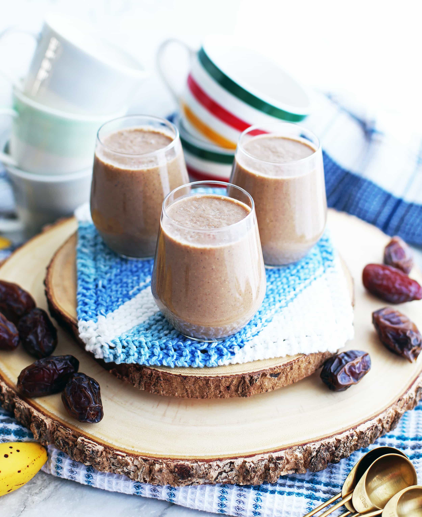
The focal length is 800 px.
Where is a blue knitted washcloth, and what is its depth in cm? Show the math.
Position in the image: (157, 343)
Edge pixels: (78, 305), (351, 316)
Apparent span = √((351 − 78)² + (316 − 305)²) = 273 px
True span ≈ 18.7 cm
Distance = focal length × true span / apparent span = 800 × 18.7 / 273 = 54.8 cm
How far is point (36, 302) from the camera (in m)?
0.598
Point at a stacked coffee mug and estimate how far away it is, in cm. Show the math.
Position in the image: (228, 102)
Edge pixels: (184, 156), (267, 58)
Apparent span = √((267 − 184)² + (156 − 58)²) = 128 px
True span ≈ 11.2 cm
Distance = focal length × true span / apparent span = 800 × 11.2 / 128 = 70.0 cm
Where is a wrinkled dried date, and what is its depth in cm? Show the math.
Position in the image: (47, 375)
Edge pixels: (18, 388), (78, 361)
Apparent span = √((78 − 18)² + (388 − 361)²) = 66 px
True span ≈ 4.3 cm
Distance = focal length × true span / apparent span = 800 × 4.3 / 66 = 52.1 cm
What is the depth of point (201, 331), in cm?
51.6
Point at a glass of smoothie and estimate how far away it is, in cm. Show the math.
Position in the image: (208, 260)
Edge pixels: (208, 181), (208, 339)
Apparent span = 339 − 181 = 158 px
True span ≈ 9.9 cm
Distance = focal length × true span / apparent span = 800 × 9.9 / 158 = 50.1 cm
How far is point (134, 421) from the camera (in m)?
0.512
